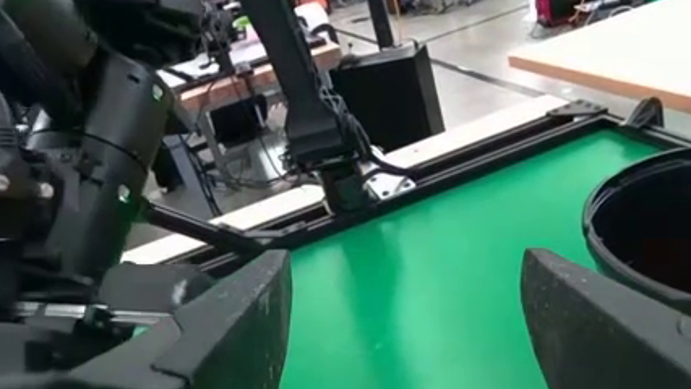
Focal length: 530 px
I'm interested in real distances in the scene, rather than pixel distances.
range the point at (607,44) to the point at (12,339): 99.7 cm
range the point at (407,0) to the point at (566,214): 494.1 cm
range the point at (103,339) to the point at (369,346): 30.3 cm
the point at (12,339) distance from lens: 20.4 cm
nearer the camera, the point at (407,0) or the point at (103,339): the point at (103,339)
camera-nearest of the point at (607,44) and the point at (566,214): the point at (566,214)
